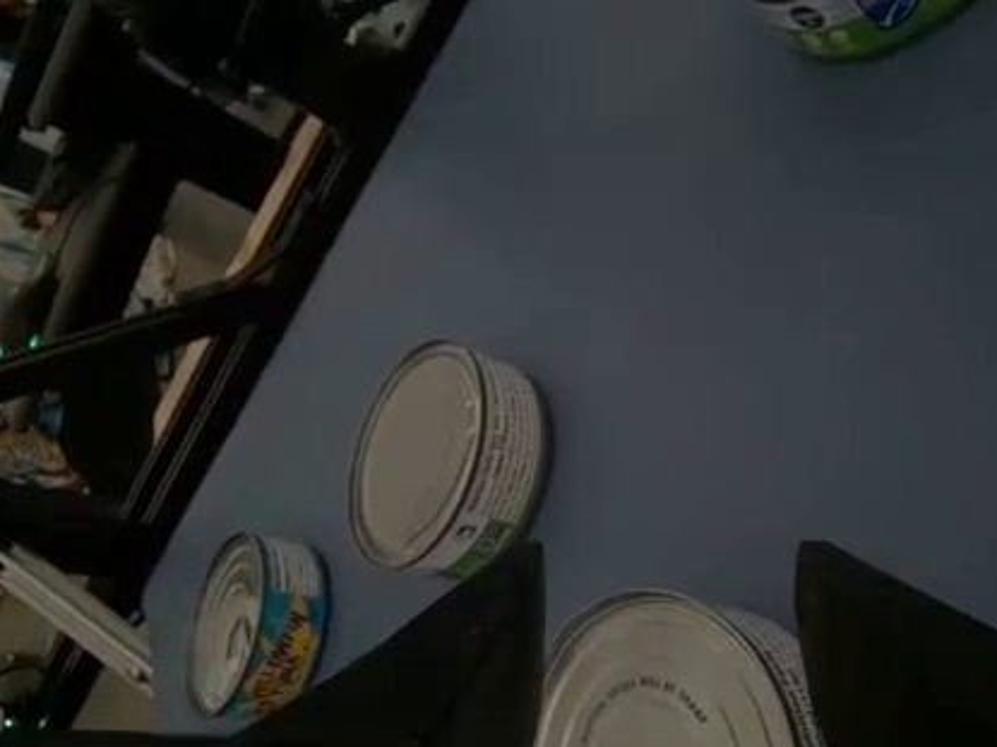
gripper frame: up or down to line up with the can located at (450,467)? Down.
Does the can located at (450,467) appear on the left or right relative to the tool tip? Left.
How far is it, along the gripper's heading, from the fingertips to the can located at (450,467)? 14.8 centimetres.
